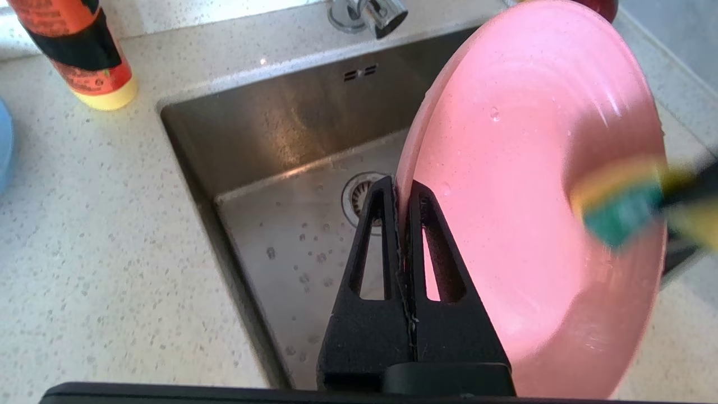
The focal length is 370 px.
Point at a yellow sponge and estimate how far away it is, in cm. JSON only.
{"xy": [622, 208], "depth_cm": 19.4}
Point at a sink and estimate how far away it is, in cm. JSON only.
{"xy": [269, 168], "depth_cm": 56.4}
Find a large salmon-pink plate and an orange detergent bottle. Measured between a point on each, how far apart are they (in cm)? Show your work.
Large salmon-pink plate: at (538, 184), depth ≈ 18.7 cm
Orange detergent bottle: at (76, 50), depth ≈ 29.0 cm
Offset in the image plane ≈ 33.8 cm
Depth offset = 29.0 - 18.7 = 10.3 cm
Distance = √(offset in the image plane² + depth offset²) = √(33.8² + 10.3²) = 35.3 cm
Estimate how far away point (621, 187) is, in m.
0.19
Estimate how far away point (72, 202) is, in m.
0.31
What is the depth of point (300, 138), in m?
0.54
